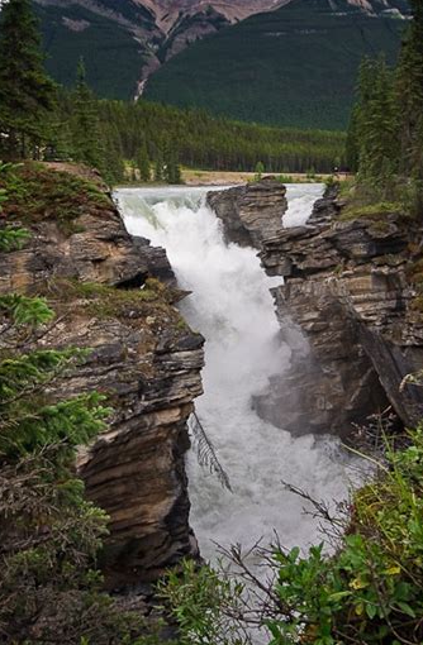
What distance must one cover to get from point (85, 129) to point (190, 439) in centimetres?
2622

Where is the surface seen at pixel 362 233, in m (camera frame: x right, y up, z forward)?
(6.88, 4.09, 19.57)

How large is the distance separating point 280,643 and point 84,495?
9.86 meters

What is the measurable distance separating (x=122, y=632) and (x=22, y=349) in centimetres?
346

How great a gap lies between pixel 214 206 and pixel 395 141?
1865cm

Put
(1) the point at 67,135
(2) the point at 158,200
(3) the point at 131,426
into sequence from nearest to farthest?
(3) the point at 131,426 < (1) the point at 67,135 < (2) the point at 158,200

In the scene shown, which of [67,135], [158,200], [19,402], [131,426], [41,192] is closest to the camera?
[19,402]

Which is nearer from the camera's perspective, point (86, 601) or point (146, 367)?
point (86, 601)

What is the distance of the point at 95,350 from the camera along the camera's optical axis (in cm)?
1169

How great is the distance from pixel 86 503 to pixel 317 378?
19.4 meters

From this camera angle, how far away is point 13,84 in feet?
63.9

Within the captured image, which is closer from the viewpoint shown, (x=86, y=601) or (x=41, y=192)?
(x=86, y=601)

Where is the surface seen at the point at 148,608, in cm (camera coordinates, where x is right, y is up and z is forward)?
(-144, -669, 1144)

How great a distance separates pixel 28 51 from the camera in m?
19.2

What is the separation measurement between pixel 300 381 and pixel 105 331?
14.6 metres

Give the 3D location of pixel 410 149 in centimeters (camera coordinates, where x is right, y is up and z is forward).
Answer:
(1199, 1040, 2518)

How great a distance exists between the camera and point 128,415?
38.1 ft

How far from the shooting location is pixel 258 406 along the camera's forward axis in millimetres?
25026

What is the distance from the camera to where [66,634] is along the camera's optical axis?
16.3ft

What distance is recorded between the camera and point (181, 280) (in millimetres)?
34263

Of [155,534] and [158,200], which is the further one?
[158,200]

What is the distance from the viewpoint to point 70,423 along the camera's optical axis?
496cm

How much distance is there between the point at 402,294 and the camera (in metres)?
18.4
